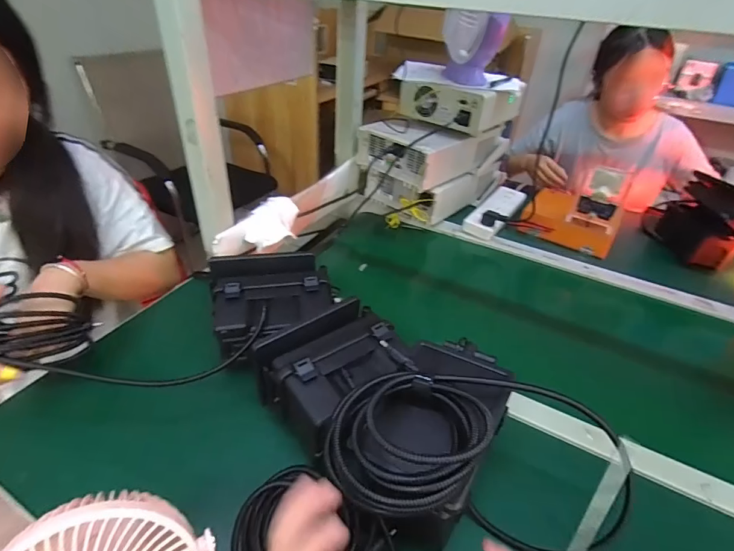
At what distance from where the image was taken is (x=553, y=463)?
0.573 m

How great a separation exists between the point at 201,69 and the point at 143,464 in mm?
567

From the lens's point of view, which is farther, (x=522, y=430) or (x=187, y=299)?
(x=187, y=299)

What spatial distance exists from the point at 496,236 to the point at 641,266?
392 mm

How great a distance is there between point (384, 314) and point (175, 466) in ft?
2.032

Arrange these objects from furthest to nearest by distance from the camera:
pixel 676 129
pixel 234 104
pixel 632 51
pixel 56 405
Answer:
pixel 234 104 > pixel 676 129 > pixel 632 51 > pixel 56 405

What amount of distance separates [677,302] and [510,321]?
340 millimetres

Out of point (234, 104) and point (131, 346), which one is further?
point (234, 104)

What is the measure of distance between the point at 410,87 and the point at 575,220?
49.6cm

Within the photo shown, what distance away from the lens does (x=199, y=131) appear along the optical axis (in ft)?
1.988

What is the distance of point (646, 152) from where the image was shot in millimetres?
1107

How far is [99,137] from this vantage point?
5.175 ft

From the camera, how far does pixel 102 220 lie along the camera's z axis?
680 mm

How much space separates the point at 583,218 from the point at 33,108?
3.396 feet

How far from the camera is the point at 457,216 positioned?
1040 mm

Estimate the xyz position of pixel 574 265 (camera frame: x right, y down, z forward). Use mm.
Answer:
(460, -22, 899)

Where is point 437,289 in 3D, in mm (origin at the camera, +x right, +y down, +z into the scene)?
(203, 41, 1163)

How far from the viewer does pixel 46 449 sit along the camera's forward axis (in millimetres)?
510

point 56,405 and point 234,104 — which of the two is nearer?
point 56,405

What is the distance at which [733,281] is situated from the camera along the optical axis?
850mm

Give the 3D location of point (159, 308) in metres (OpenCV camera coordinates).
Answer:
(-0.369, 0.058, 0.722)

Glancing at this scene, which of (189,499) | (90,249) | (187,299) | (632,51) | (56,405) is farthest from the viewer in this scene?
(632,51)

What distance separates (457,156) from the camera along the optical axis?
93.5cm
